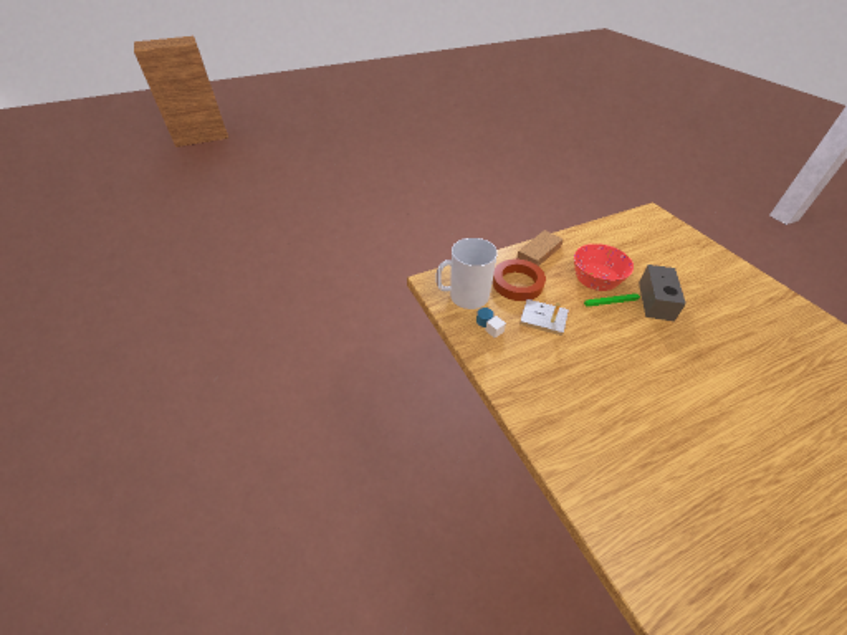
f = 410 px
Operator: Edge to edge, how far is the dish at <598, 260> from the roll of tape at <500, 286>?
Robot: 0.068m
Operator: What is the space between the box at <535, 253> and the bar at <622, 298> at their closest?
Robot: 0.137m
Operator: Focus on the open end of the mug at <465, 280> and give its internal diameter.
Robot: 0.085m
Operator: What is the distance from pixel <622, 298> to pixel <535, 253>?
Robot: 0.209m
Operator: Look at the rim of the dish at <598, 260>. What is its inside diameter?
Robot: 0.120m
